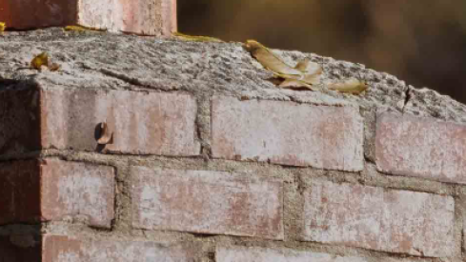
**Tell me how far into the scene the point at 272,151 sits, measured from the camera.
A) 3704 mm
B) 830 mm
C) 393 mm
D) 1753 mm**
D

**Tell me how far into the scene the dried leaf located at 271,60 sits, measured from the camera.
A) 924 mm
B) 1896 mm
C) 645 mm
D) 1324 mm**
B

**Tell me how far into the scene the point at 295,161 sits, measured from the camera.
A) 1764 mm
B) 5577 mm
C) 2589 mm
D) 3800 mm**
A

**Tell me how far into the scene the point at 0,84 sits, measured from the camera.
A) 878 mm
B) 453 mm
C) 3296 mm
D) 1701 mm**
D

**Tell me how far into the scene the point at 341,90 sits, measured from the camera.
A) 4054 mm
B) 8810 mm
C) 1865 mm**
C

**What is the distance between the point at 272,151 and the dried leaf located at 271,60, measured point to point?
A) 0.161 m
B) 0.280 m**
A

